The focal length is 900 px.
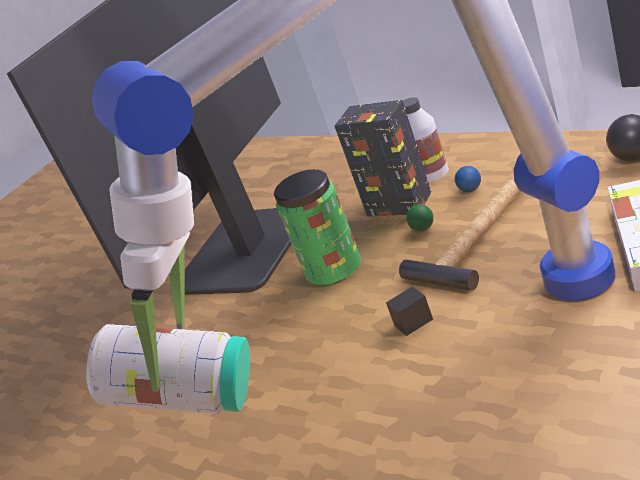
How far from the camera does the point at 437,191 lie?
1399mm

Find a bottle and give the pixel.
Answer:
(426, 140)

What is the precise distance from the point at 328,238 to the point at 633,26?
2.12m

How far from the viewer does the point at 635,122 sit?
1.25m

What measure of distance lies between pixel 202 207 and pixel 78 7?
3784mm

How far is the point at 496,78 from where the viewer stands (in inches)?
36.74

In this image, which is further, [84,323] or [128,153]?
[84,323]

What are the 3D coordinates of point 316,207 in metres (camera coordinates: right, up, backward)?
(-0.005, 0.044, -1.211)

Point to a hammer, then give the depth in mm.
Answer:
(461,247), 1210 mm

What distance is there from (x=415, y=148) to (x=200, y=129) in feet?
1.06

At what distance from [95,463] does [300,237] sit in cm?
39.7

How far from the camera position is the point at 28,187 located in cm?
201.8

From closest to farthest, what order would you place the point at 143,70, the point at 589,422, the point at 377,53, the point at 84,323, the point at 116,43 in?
1. the point at 143,70
2. the point at 589,422
3. the point at 116,43
4. the point at 84,323
5. the point at 377,53

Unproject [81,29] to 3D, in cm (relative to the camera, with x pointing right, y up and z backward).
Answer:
(-30.3, 26.7, -114.0)

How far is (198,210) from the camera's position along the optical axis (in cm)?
162.7

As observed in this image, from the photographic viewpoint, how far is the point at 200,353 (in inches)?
33.10

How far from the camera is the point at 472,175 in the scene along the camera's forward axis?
1.34m

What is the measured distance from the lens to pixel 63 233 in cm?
174.2

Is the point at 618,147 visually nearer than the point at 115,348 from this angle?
No
